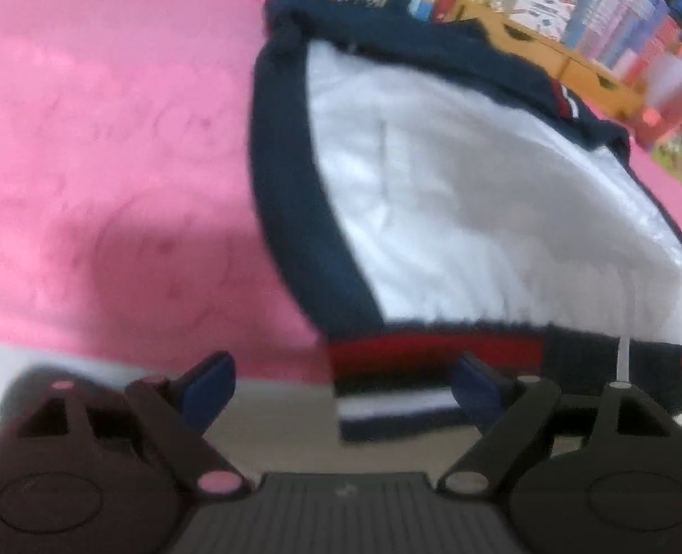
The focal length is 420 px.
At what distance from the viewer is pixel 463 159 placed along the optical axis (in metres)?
0.270

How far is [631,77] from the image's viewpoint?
0.676 m

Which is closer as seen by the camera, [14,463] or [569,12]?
[14,463]

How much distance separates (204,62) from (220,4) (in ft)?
0.706

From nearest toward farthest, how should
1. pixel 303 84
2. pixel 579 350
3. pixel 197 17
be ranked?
pixel 579 350
pixel 303 84
pixel 197 17

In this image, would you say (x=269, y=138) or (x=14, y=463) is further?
(x=269, y=138)

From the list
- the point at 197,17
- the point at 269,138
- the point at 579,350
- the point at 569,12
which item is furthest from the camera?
the point at 569,12

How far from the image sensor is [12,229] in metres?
0.143

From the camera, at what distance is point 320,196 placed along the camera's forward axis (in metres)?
0.188

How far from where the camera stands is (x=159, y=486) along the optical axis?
5.8cm

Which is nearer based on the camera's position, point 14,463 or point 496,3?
point 14,463

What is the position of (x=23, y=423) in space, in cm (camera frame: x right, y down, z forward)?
(-7.0, 3.3, 6.9)

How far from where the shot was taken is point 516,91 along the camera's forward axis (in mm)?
430

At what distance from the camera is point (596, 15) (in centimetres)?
57.2

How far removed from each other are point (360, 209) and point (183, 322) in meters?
0.092

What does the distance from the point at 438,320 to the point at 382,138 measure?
0.134m

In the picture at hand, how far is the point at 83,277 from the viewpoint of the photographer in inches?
5.70

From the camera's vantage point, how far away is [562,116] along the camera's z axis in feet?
1.548

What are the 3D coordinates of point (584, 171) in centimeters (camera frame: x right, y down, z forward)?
(24.2, -10.2, 35.7)

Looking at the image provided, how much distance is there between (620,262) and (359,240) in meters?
0.200

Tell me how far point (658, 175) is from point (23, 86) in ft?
2.802

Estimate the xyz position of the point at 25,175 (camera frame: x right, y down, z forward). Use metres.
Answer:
(-0.160, -0.049, 0.164)

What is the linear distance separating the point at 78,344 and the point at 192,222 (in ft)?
0.248
